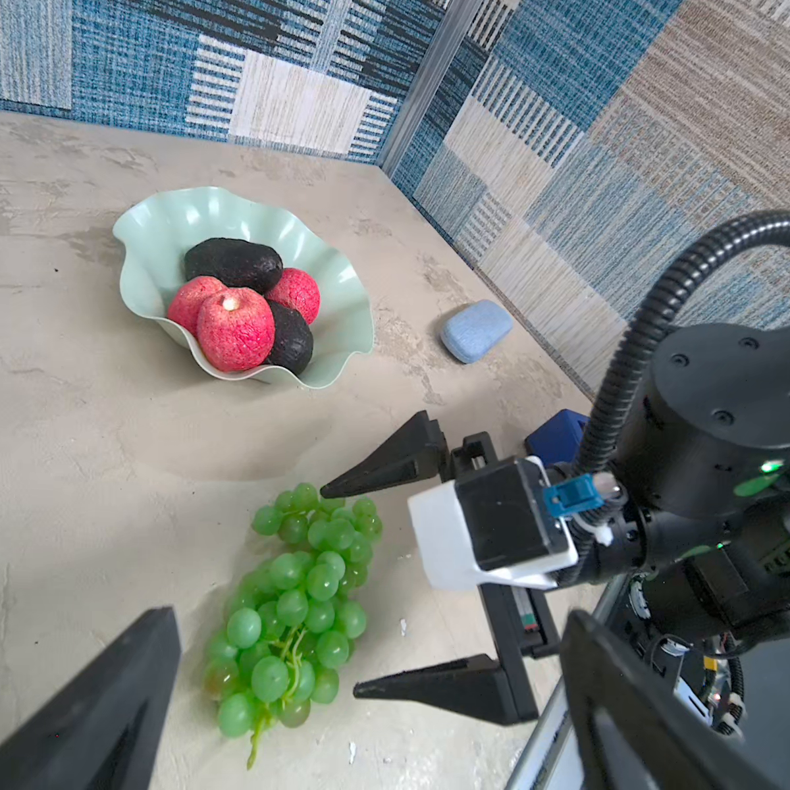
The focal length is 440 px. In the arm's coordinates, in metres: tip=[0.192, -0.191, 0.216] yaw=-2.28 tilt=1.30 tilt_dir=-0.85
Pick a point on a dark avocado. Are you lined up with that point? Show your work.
Dark avocado: at (239, 261)
Going straight down, the gripper lands at: (182, 777)
Gap right in the picture ≈ -0.053 m, ignoring height (the point only appears right of the landing spot because of the viewpoint)
Gap up in the picture ≈ 0.315 m
Picture right, in the arm's axes = (cos(yaw), sin(yaw)) = (cos(-2.28), sin(-2.28)) = (-0.651, -0.759)
Picture up, in the arm's axes = (-sin(yaw), cos(yaw)) = (0.759, -0.651)
Move = gap right × picture right + gap up × picture up = -0.053 × (-0.651, -0.759) + 0.315 × (0.759, -0.651) = (0.274, -0.165) m
Goal = tip + move = (0.192, -0.191) + (0.274, -0.165) = (0.466, -0.356) m
Length of the move = √(0.274² + (-0.165)²) = 0.320 m
Lined up (within 0.02 m)? 0.320 ≥ 0.02, so no
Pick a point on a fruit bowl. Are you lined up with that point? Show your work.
Fruit bowl: at (182, 218)
Going straight down, the gripper lands at: (182, 777)
Gap right in the picture ≈ -0.112 m
Gap up in the picture ≈ 0.360 m
Picture right, in the arm's axes = (cos(yaw), sin(yaw)) = (cos(-2.28), sin(-2.28)) = (-0.651, -0.759)
Picture up, in the arm's axes = (-sin(yaw), cos(yaw)) = (0.759, -0.651)
Move = gap right × picture right + gap up × picture up = -0.112 × (-0.651, -0.759) + 0.360 × (0.759, -0.651) = (0.346, -0.149) m
Goal = tip + move = (0.192, -0.191) + (0.346, -0.149) = (0.538, -0.340) m
Length of the move = √(0.346² + (-0.149)²) = 0.377 m
Lined up (within 0.02 m)? 0.377 ≥ 0.02, so no
